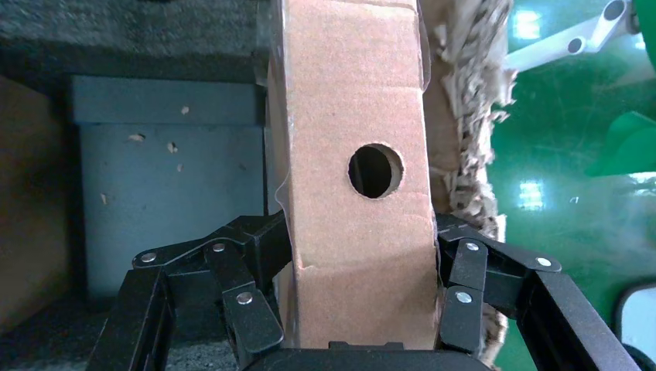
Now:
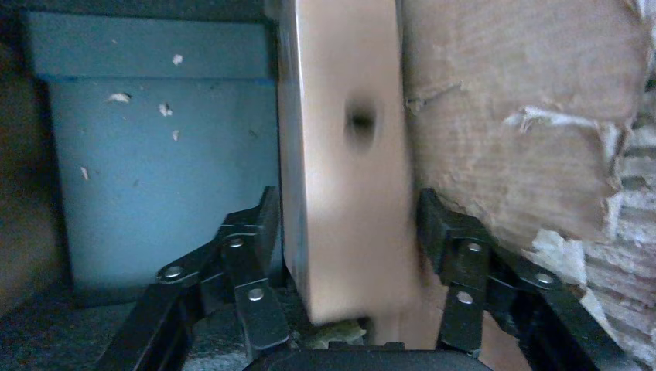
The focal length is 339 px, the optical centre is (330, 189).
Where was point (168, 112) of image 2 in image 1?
[174, 149]
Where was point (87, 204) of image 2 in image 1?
[104, 224]
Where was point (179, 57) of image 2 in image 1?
[186, 108]
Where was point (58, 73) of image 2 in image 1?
[90, 120]
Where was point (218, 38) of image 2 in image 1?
[217, 94]
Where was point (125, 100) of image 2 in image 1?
[140, 139]
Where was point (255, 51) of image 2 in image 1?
[246, 103]
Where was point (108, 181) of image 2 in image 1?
[122, 205]
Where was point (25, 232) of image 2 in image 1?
[52, 246]
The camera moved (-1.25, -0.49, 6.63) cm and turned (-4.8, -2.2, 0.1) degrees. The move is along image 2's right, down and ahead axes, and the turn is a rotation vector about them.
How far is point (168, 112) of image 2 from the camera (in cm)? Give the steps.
In image 1: (174, 149)
Lens distortion: small
Corrected for the turn = (174, 149) rotated by (4.8, 2.2, -0.1) degrees = (187, 121)
Disparity in x = 187 - 168 = 19 px
Pixels from centre = 187 - 330 = -143 px
Depth = (focal length * move right - pixels from centre * move ahead) / disparity = (339 * (-1.25) - (-143) * 6.63) / 19 = (-423.75 - (-948.09)) / 19 = 524.34 / 19 = 27.6 cm
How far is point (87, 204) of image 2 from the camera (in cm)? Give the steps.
In image 1: (104, 224)
Lens distortion: small
Corrected for the turn = (104, 224) rotated by (4.8, 2.2, -0.1) degrees = (123, 195)
Disparity in x = 123 - 87 = 36 px
Pixels from centre = 123 - 330 = -207 px
Depth = (focal length * move right - pixels from centre * move ahead) / disparity = (339 * (-1.25) - (-207) * 6.63) / 36 = (-423.75 - (-1372.41)) / 36 = 948.66 / 36 = 26.4 cm
